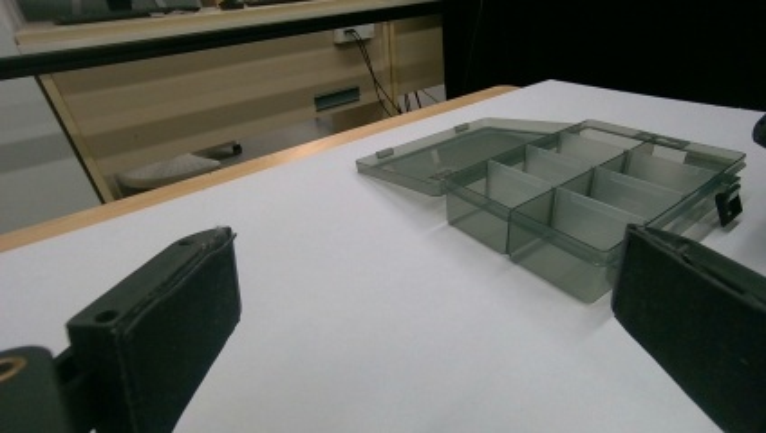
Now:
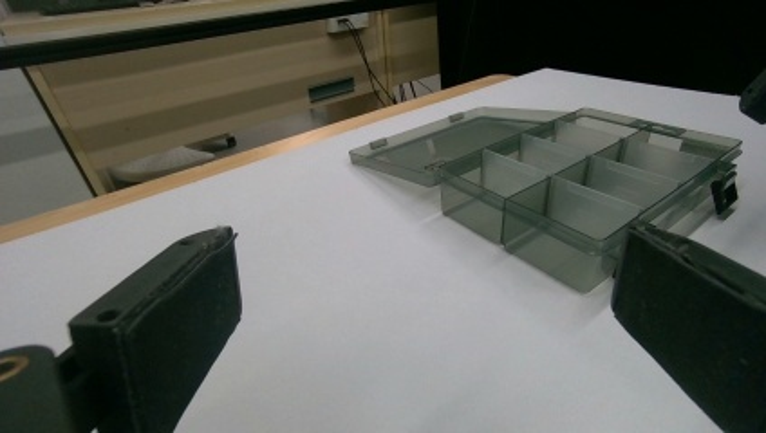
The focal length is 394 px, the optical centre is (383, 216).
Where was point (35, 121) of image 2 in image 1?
[46, 128]
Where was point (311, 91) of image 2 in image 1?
[317, 100]
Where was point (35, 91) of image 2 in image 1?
[47, 98]
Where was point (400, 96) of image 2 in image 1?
[405, 106]
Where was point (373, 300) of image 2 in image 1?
[379, 308]
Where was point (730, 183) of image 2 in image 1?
[734, 195]
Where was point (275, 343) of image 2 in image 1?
[283, 350]
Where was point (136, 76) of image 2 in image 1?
[145, 85]
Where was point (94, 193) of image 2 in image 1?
[102, 200]
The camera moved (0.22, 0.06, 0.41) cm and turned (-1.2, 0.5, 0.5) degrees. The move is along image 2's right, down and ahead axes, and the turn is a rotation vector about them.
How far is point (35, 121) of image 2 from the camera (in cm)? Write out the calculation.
Same point in image 1: (46, 128)
Lens distortion: small
With the camera's turn undone = (46, 128) rotated by (1.2, -0.5, -0.5) degrees = (38, 122)
Disparity in x = 38 - 35 = 3 px, too small to triangulate
Depth by eye ≈ 104.3 cm
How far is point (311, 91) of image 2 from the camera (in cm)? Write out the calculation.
Same point in image 1: (317, 100)
Lens distortion: small
With the camera's turn undone = (317, 100) rotated by (1.2, -0.5, -0.5) degrees = (312, 91)
Disparity in x = 312 - 311 = 1 px, too small to triangulate
Depth by eye ≈ 149.7 cm
